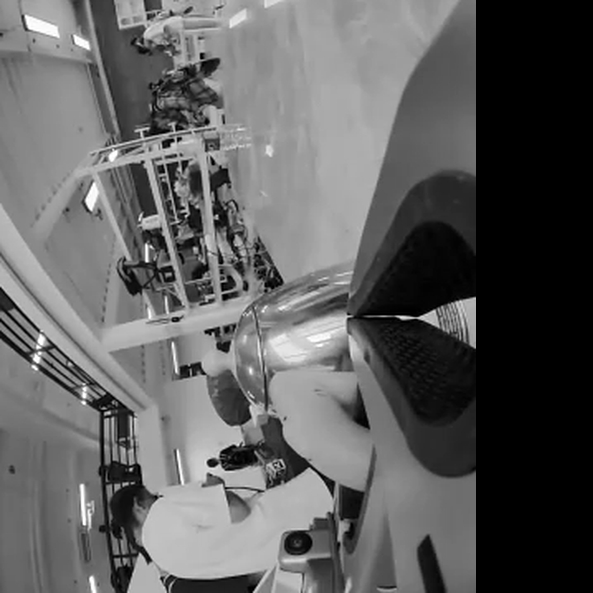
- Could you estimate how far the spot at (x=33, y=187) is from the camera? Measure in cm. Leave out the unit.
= 241
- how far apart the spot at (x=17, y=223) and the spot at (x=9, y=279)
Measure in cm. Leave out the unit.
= 56
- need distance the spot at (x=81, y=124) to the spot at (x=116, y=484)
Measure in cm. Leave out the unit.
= 713
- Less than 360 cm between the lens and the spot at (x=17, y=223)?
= yes
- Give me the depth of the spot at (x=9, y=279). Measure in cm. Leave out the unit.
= 183
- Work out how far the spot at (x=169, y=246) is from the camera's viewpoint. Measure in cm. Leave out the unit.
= 237
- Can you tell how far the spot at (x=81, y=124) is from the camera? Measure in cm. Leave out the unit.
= 389
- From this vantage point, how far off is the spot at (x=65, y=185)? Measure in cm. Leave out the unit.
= 309
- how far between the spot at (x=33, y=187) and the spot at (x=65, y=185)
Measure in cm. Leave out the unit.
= 75
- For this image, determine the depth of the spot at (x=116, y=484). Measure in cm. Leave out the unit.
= 380
